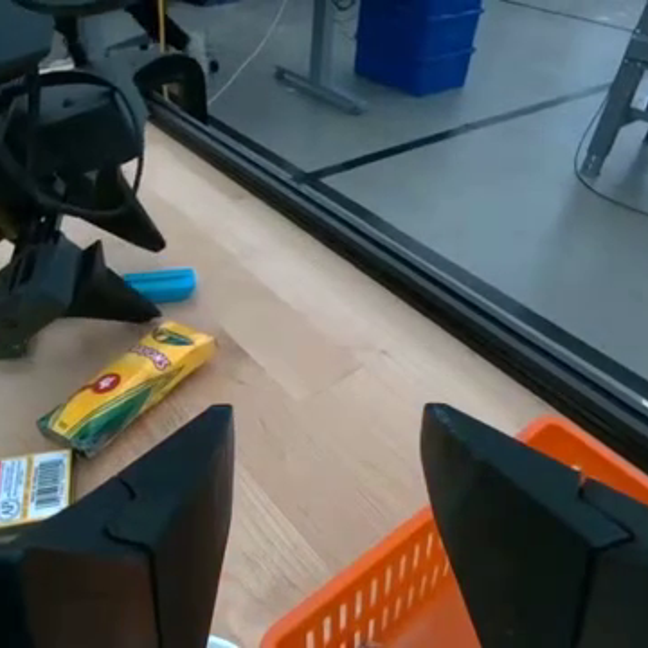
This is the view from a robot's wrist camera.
the blue eraser seen at [166, 287] left-right offset from the jaws (centimeters) = left: 8
TCP correction for the orange basket seen at [389, 603] (centimeters) = right: 3 / down: 11
the orange basket seen at [389, 603] along-axis offset from the jaw tips (centimeters) = 6
